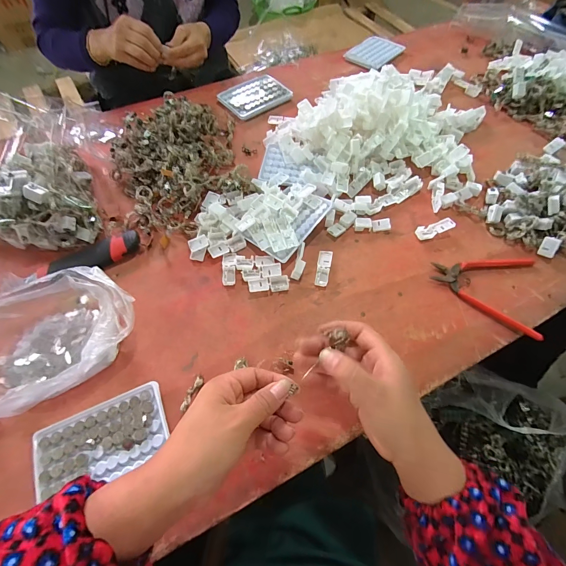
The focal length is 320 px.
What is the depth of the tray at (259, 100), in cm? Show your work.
Endpoints: (217, 99), (292, 93)
Real size ≈ 15.6 cm
Size in pixels = √((292 − 217)² + (99 − 93)²) = 75 px
Distance = focal length × real size / size in pixels = 320 × 15.6 / 75 = 66.6 cm
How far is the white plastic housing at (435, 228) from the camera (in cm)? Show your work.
Endpoints: (415, 235), (455, 223)
Real size ≈ 6.4 cm
Size in pixels = √((455 − 415)² + (235 − 223)²) = 42 px
Distance = focal length × real size / size in pixels = 320 × 6.4 / 42 = 48.8 cm
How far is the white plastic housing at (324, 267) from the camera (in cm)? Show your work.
Endpoints: (326, 251), (320, 287)
Real size ≈ 5.3 cm
Size in pixels = √((326 − 320)² + (287 − 251)²) = 36 px
Distance = focal length × real size / size in pixels = 320 × 5.3 / 36 = 47.1 cm
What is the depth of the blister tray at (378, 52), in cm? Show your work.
Endpoints: (343, 56), (405, 47)
Real size ≈ 14.7 cm
Size in pixels = √((405 − 343)² + (56 − 47)²) = 63 px
Distance = focal length × real size / size in pixels = 320 × 14.7 / 63 = 74.7 cm
